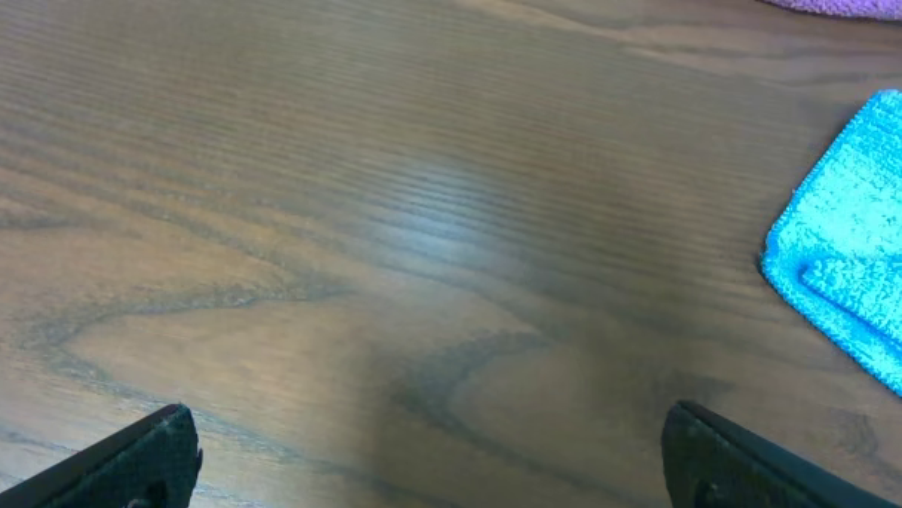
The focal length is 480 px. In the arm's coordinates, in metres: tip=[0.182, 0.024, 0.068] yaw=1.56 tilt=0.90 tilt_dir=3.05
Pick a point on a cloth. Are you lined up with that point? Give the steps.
Cloth: at (831, 262)
Spot straight below the gripper: (399, 470)
Error right in the picture ≈ 0.186 m
Error up in the picture ≈ 0.085 m
Picture right, in the arm's axes = (cos(yaw), sin(yaw)) = (cos(1.56), sin(1.56)) = (0.011, 1.000)
Picture up, in the arm's axes = (-sin(yaw), cos(yaw)) = (-1.000, 0.011)
Move = error right · picture right + error up · picture up = 0.186 · (0.011, 1.000) + 0.085 · (-1.000, 0.011) = (-0.083, 0.187) m
Goal = tip + move = (0.182, 0.024) + (-0.083, 0.187) = (0.099, 0.211) m
Length of the move = √((-0.083)² + 0.187²) = 0.205 m
Lined up (within 0.02 m)? 0.205 ≥ 0.02, so no
